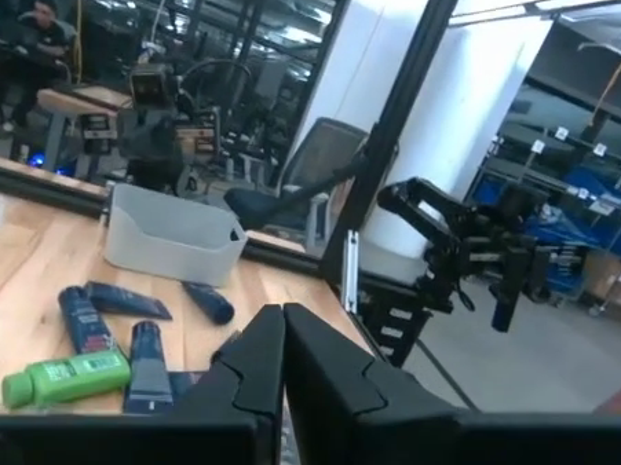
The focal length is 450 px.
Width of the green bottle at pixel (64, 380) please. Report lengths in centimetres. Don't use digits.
three centimetres
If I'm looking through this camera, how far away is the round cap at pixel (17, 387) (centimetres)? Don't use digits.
thirty-four centimetres
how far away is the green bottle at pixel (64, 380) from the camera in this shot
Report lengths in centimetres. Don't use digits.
thirty-five centimetres
